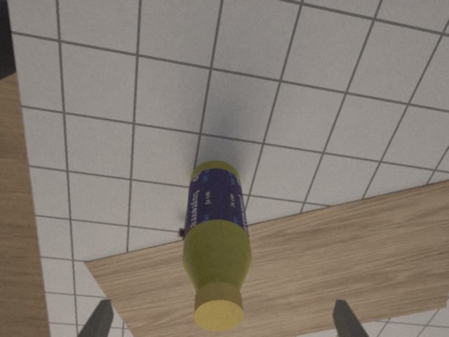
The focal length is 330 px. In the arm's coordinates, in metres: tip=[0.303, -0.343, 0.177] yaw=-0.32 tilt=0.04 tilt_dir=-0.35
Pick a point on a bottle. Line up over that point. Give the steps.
Bottle: pixel (216, 245)
Spot straight below the gripper: (215, 124)
Error right in the image ≈ -0.001 m
Error up in the image ≈ -0.040 m
Image right, in the arm's axes = (cos(yaw), sin(yaw)) = (cos(-0.32), sin(-0.32)) = (0.949, -0.315)
Image up, in the arm's axes = (-sin(yaw), cos(yaw)) = (0.315, 0.949)
Move = error right × image right + error up × image up = -0.001 × (0.949, -0.315) + (-0.040) × (0.315, 0.949) = (-0.014, -0.038) m
New position = tip + move = (0.303, -0.343) + (-0.014, -0.038) = (0.289, -0.381) m
Length of the move = √((-0.014)² + (-0.038)²) = 0.040 m
Lined up before moving (within 0.02 m)? 0.040 ≥ 0.02, so no
